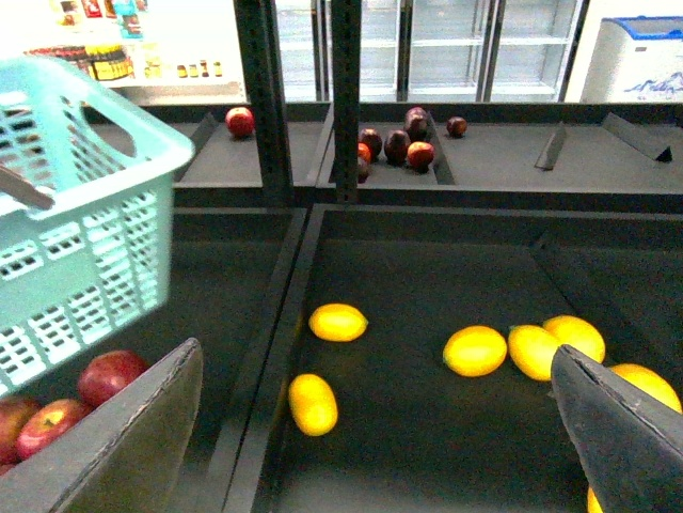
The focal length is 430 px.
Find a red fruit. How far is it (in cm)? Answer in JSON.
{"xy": [17, 410], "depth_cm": 44.4}
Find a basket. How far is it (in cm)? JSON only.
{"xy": [83, 262], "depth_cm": 34.6}
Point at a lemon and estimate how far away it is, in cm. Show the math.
Position in the image: (475, 352)
Endpoints: (443, 351), (506, 351)
Span in pixels = 506 − 443 = 63 px
Real span ≈ 8.6 cm
Depth = focal length × real span / span in pixels = 430 × 8.6 / 63 = 58.7 cm
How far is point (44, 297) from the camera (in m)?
0.34
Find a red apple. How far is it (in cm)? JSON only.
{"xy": [112, 371], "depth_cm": 45.9}
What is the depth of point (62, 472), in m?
0.06
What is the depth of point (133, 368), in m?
0.48
